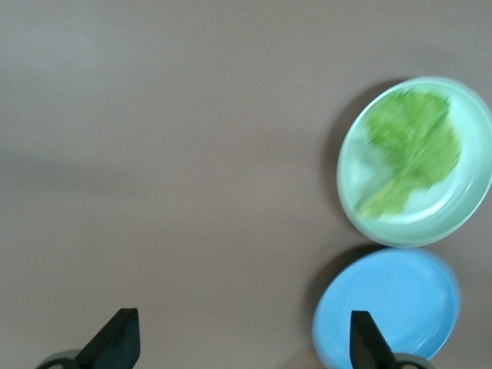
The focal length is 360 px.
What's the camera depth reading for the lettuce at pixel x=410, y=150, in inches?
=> 16 in.
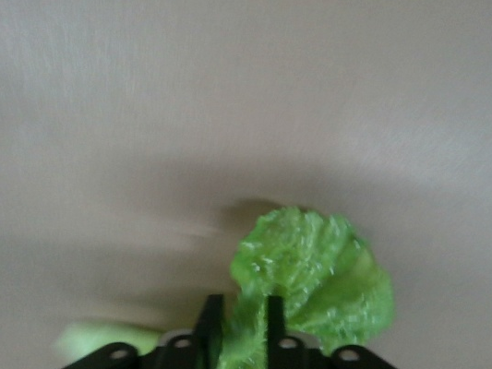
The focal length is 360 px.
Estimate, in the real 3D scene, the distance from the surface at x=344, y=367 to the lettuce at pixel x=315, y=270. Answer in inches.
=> 3 in.
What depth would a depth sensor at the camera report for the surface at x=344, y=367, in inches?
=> 4 in.
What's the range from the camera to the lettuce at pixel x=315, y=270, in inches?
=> 7 in.
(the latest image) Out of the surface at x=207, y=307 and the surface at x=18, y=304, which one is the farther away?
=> The surface at x=18, y=304.
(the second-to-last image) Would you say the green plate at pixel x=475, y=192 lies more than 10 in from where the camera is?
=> Yes.
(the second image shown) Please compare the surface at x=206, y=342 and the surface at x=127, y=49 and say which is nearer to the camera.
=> The surface at x=206, y=342.
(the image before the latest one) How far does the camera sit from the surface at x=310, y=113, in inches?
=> 16 in.
